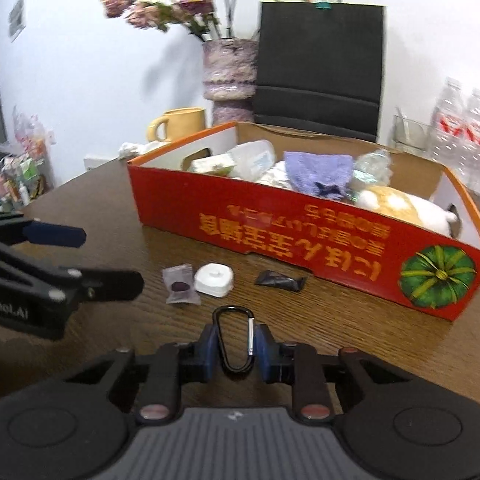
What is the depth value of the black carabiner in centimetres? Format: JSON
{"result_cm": 15.4}

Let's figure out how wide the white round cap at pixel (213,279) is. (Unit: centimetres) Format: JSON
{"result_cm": 2.9}

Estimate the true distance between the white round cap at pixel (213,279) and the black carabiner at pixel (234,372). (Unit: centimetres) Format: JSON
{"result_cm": 7.5}

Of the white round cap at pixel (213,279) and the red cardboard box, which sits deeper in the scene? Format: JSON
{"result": "white round cap"}

